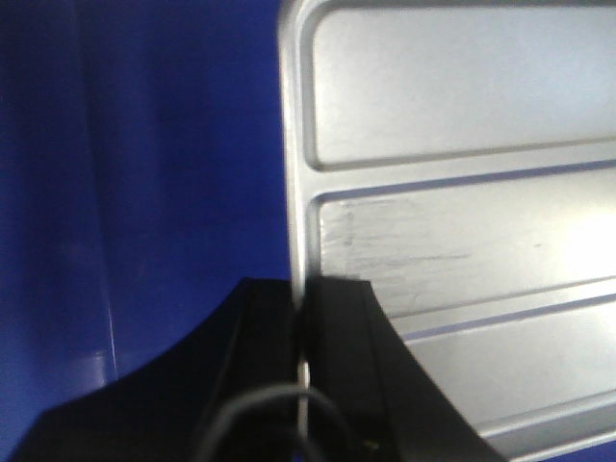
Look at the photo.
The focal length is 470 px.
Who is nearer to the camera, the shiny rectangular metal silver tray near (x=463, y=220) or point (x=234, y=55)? the shiny rectangular metal silver tray near (x=463, y=220)
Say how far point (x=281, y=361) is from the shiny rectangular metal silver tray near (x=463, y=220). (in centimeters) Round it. 8 centimeters
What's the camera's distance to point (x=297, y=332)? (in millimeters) 102 millimeters
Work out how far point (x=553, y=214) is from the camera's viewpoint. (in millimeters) 149 millimeters
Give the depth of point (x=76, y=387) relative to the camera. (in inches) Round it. 10 inches
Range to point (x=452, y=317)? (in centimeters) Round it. 15 centimeters
